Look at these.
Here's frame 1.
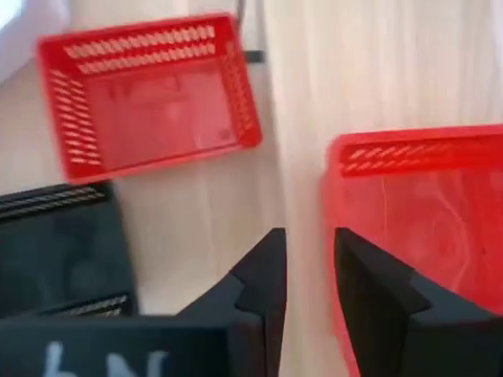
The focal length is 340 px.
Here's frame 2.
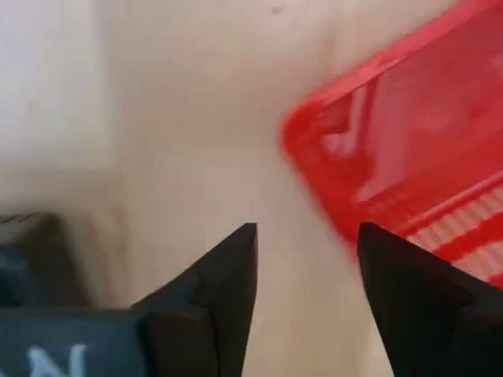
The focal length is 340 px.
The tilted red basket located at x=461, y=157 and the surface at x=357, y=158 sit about 5 cm from each other.
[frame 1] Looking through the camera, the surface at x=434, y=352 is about 5 cm away.
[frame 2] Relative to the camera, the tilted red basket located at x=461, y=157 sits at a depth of 16 cm.
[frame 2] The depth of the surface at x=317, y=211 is 17 cm.
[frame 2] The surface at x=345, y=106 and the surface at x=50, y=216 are 14 cm apart.
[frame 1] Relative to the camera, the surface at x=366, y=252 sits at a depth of 8 cm.
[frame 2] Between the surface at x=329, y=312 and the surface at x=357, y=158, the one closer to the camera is the surface at x=357, y=158.
